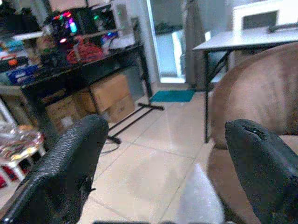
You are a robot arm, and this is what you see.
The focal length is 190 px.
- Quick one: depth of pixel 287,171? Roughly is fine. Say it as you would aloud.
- six centimetres
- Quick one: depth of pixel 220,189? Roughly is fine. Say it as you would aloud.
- sixty-six centimetres
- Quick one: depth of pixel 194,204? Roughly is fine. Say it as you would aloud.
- sixty-three centimetres
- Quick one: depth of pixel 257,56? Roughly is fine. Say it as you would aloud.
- eighty-three centimetres
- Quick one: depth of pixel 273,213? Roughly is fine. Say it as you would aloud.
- seven centimetres
